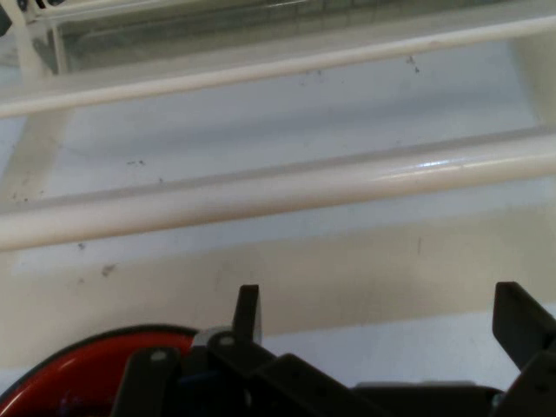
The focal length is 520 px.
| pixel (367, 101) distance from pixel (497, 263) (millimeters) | 149 |
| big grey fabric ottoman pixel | Big grey fabric ottoman not visible. |
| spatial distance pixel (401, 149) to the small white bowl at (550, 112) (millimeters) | No small white bowl visible. |
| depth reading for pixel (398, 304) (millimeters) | 286 |
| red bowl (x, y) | (69, 373) |
